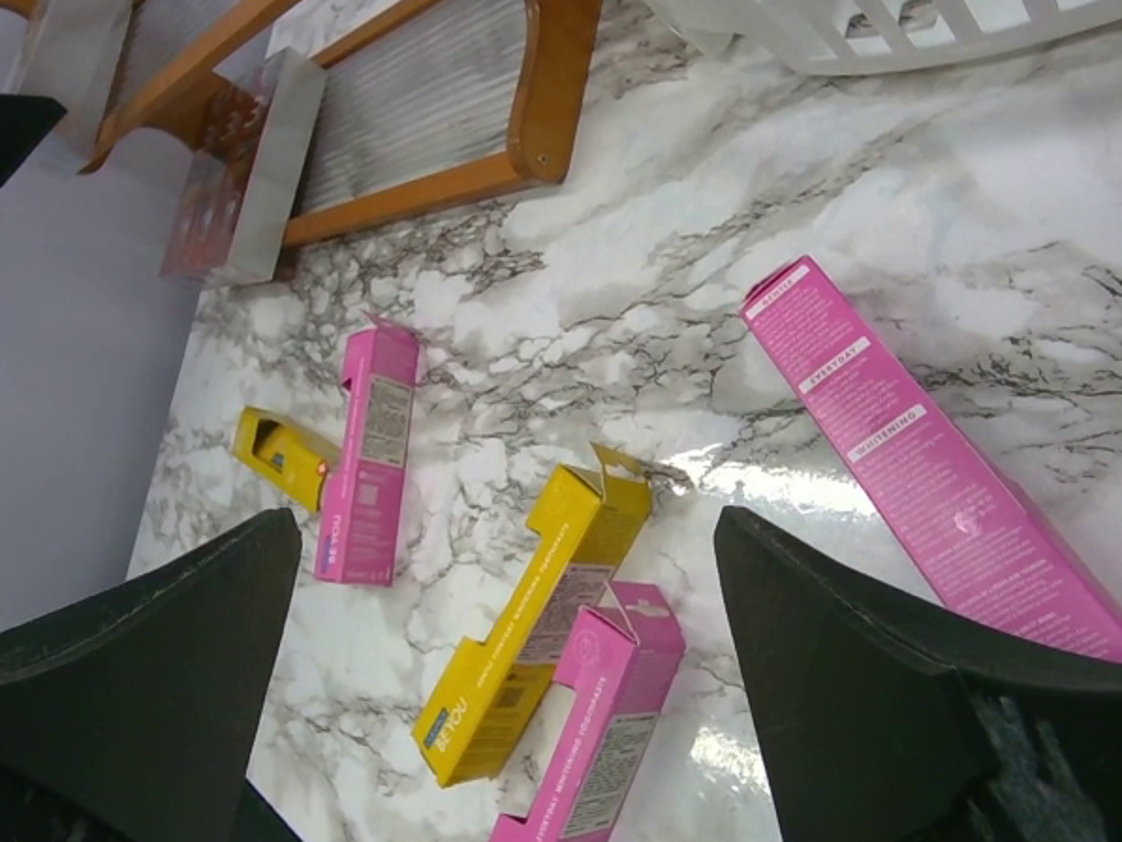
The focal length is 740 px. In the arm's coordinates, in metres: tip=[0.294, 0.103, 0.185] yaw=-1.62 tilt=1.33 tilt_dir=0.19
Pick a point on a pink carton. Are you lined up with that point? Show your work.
Pink carton: at (968, 527)
Where the gripper would land, going straight down: (845, 599)
Error right in the picture ≈ 0.053 m
Error up in the picture ≈ 0.012 m
Picture right, in the arm's axes = (cos(yaw), sin(yaw)) = (cos(-1.62), sin(-1.62)) = (-0.049, -0.999)
Picture up, in the arm's axes = (-sin(yaw), cos(yaw)) = (0.999, -0.049)
Move = error right × picture right + error up × picture up = 0.053 × (-0.049, -0.999) + 0.012 × (0.999, -0.049) = (0.009, -0.054) m
Goal = tip + move = (0.294, 0.103) + (0.009, -0.054) = (0.303, 0.049) m
Length of the move = √(0.009² + (-0.054)²) = 0.055 m
Lined up (within 0.02 m)? 0.055 ≥ 0.02, so no
